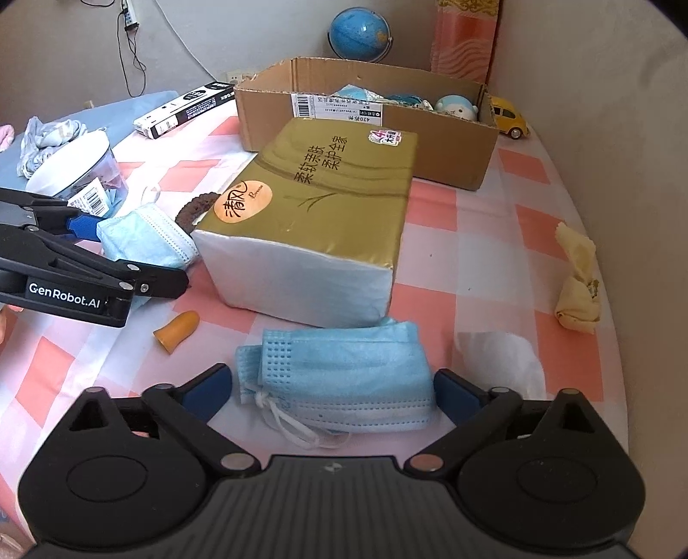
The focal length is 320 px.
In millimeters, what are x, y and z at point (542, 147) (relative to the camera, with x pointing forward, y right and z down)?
(324, 274, -196)

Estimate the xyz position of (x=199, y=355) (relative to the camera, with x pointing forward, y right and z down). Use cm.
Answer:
(16.5, -7.5, 3.3)

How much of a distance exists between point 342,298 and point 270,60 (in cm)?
133.4

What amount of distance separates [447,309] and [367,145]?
0.11 metres

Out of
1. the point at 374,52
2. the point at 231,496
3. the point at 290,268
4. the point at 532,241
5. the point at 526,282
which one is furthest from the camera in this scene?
the point at 374,52

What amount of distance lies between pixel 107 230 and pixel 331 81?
29.5 centimetres

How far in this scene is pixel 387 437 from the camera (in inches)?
5.50

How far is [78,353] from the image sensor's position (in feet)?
0.53

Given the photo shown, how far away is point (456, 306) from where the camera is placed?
18.2 centimetres

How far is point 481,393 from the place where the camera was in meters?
0.09

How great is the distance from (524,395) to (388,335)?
2.63 inches

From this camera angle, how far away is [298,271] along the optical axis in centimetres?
14.0

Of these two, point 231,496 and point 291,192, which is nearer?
point 231,496

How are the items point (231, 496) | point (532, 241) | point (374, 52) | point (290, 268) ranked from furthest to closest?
point (374, 52) > point (532, 241) > point (290, 268) > point (231, 496)

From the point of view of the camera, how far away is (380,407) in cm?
12.5

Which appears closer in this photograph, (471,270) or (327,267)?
(327,267)

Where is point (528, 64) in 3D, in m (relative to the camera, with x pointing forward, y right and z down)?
(0.364, 0.330, -0.395)

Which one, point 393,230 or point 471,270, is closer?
point 393,230

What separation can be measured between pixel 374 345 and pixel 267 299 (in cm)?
6.6

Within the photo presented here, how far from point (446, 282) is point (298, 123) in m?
0.15

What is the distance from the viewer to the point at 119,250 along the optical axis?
0.550ft

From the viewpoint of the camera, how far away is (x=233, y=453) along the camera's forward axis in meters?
0.06

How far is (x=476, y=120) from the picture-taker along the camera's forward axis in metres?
0.27
